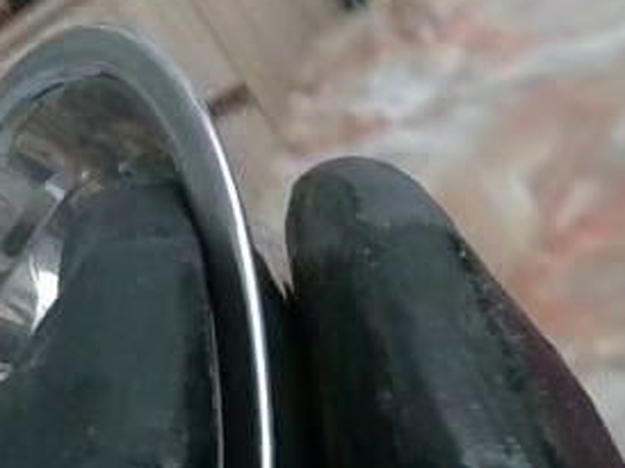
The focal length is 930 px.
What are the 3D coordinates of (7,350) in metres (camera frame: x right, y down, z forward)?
(-0.063, 0.024, 0.181)

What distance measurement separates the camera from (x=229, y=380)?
0.069 metres

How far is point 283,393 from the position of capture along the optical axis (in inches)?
2.77

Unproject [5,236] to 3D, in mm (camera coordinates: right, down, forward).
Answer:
(-60, 1, 173)

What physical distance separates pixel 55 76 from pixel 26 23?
823 mm

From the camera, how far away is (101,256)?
75mm

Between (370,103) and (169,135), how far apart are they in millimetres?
568

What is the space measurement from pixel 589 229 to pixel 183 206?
0.306m

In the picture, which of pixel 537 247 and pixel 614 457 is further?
pixel 537 247

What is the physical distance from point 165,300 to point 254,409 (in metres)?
0.011

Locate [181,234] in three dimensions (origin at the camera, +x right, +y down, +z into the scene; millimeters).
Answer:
(-11, 0, 77)

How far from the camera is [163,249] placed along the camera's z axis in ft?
0.244

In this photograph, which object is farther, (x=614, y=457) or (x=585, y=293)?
(x=585, y=293)

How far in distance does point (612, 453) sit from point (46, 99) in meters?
0.109

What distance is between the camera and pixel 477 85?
56.2 cm

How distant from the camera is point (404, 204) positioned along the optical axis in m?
0.081

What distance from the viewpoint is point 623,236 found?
350mm

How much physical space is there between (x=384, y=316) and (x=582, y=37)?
505 millimetres

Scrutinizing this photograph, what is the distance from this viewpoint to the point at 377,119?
616 millimetres

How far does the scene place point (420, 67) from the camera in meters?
0.661
